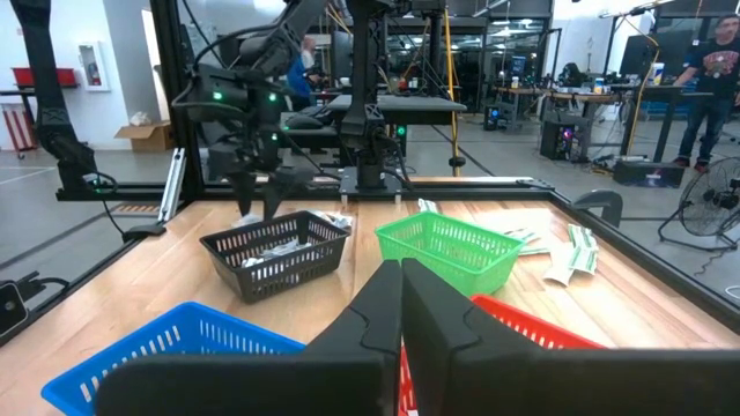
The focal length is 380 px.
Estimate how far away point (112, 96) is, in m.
3.860
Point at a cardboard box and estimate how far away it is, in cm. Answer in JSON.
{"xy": [153, 139], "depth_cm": 402.5}
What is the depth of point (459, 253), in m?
0.517
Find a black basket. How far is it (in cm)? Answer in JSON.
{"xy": [258, 281], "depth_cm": 41.8}
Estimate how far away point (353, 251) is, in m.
0.548
